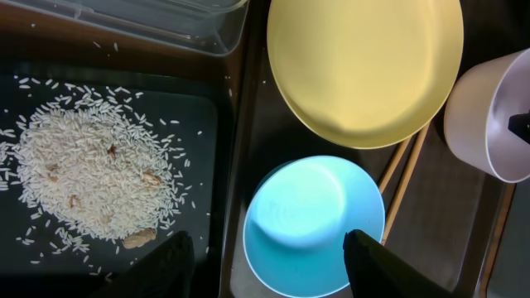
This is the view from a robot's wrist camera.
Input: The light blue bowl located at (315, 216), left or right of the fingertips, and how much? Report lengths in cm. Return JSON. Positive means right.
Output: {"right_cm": 4.7}
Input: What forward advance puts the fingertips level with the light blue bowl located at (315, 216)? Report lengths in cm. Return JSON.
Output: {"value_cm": 13.5}
